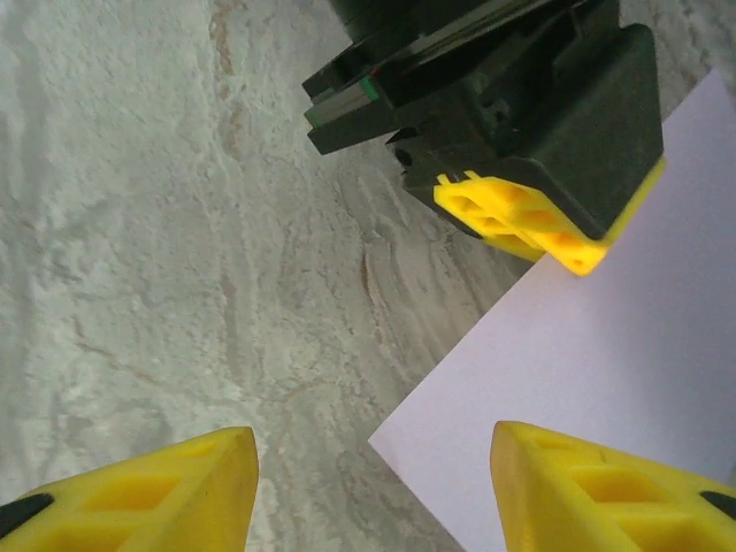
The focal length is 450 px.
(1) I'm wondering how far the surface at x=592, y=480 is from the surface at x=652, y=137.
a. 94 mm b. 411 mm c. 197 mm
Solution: a. 94 mm
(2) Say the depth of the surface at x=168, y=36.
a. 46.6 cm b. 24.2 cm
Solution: b. 24.2 cm
